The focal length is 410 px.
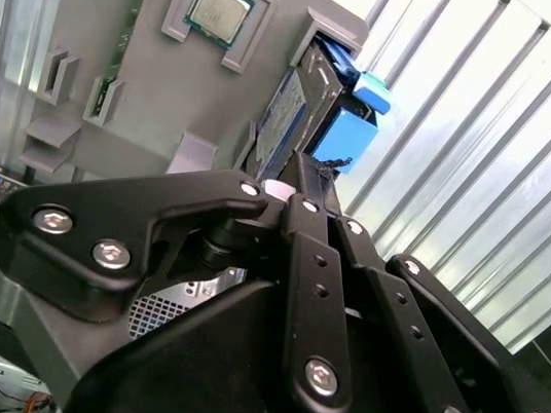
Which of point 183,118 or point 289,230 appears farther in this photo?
point 183,118

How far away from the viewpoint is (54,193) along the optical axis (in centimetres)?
7.9

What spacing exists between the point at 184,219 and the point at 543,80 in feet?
1.151

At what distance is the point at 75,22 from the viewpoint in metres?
0.296

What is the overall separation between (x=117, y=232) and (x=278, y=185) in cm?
7.2

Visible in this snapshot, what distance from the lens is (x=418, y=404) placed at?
6.9cm

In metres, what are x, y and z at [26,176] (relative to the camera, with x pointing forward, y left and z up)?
(0.367, 0.227, 0.028)

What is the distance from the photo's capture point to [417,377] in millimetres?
73

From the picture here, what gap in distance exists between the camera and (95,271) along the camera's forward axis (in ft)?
0.221

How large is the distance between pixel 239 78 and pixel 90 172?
0.159 meters

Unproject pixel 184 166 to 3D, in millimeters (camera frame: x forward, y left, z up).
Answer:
(297, 66, 29)

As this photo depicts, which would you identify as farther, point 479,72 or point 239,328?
point 479,72

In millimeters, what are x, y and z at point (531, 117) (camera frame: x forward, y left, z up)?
(345, -219, 76)

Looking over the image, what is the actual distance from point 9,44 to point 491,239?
0.463 metres

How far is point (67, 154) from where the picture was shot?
13.28 inches

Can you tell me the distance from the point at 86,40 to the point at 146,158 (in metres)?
0.101

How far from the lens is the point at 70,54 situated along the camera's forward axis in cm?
30.7

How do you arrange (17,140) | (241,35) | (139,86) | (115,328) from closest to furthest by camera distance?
(115,328), (241,35), (139,86), (17,140)

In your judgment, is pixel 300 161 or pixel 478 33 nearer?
pixel 300 161

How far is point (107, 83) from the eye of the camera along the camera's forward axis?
30.1 centimetres

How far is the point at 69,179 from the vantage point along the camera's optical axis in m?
0.370

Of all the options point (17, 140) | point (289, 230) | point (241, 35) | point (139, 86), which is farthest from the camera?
point (17, 140)

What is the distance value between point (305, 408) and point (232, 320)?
2.3 cm
